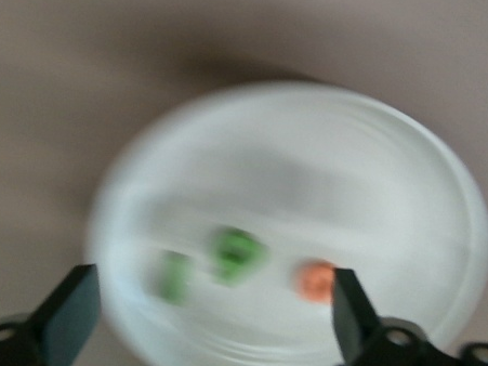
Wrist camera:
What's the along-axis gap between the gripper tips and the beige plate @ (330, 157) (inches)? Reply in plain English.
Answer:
The gripper's remaining advance to be level with the beige plate @ (330, 157) is 2.1 inches.
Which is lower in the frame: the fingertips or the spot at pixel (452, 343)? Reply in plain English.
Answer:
The spot at pixel (452, 343) is lower in the frame.
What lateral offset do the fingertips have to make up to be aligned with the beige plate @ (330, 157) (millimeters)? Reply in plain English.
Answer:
The lateral shift required before the jaws line up with the beige plate @ (330, 157) is 54 millimeters right.
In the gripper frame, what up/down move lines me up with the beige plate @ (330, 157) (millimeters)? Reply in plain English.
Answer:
For the arm to point straight at the beige plate @ (330, 157), its up/down shift in the gripper's frame is 38 millimeters up.
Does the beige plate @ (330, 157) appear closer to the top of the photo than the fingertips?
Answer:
Yes.
